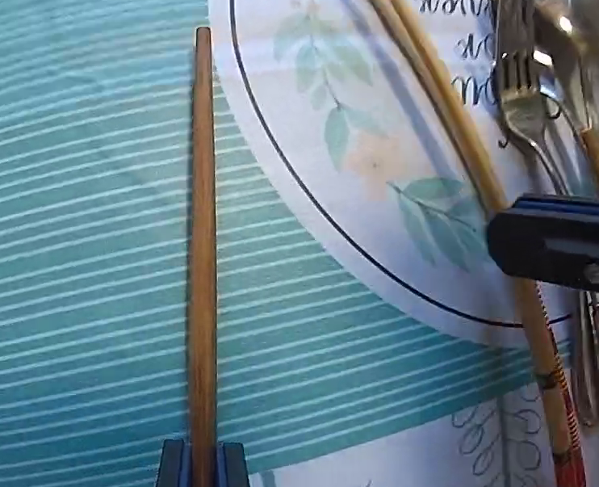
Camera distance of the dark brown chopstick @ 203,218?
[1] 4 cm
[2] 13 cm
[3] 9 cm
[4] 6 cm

[2] 13 cm

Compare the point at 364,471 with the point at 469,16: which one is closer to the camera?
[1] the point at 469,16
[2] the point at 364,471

[2] the point at 364,471

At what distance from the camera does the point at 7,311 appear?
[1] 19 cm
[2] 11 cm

[2] 11 cm

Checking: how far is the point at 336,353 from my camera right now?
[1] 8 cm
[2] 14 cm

[2] 14 cm

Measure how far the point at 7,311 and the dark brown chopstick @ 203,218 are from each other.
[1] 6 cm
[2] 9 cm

[1] 6 cm

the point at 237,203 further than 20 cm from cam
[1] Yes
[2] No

[2] No

